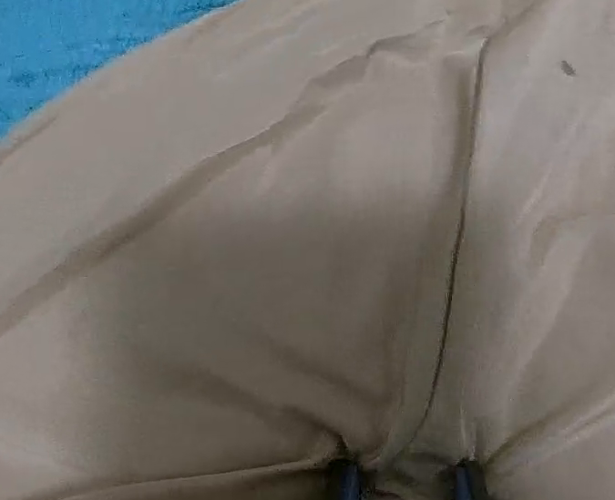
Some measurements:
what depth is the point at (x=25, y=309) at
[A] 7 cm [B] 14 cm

[B] 14 cm

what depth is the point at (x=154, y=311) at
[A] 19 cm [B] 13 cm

[B] 13 cm

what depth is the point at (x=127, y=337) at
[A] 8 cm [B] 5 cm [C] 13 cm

[C] 13 cm

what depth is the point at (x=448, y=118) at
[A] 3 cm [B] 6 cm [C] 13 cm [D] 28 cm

[C] 13 cm

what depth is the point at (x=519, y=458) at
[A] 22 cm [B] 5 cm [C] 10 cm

[C] 10 cm

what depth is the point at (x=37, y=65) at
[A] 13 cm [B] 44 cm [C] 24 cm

[C] 24 cm

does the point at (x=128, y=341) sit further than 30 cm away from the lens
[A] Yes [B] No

[B] No

